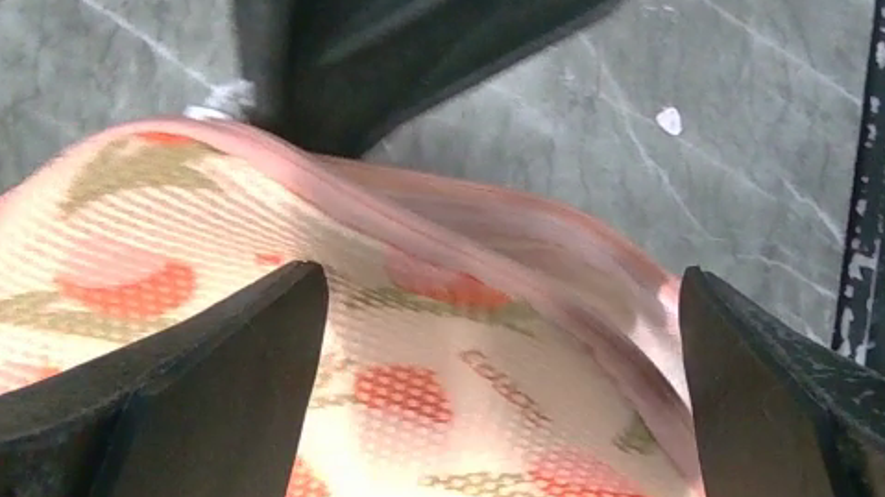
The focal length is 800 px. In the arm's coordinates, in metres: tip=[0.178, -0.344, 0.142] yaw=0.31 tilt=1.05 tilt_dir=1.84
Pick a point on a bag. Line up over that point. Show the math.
Bag: pixel (494, 494)
Going straight down, the gripper lands at: (501, 283)
Error right in the image ≈ -0.001 m
Error up in the image ≈ -0.038 m
Image right, in the arm's axes = (cos(yaw), sin(yaw)) = (cos(0.31), sin(0.31)) = (0.952, 0.305)
Image up, in the arm's axes = (-sin(yaw), cos(yaw)) = (-0.305, 0.952)
Move = error right × image right + error up × image up = -0.001 × (0.952, 0.305) + (-0.038) × (-0.305, 0.952) = (0.011, -0.036) m
Target = tip + move = (0.178, -0.344) + (0.011, -0.036) = (0.189, -0.380) m
Distance to move = √(0.011² + (-0.036)²) = 0.038 m
Lined up before moving (within 0.02 m)? 0.038 ≥ 0.02, so no
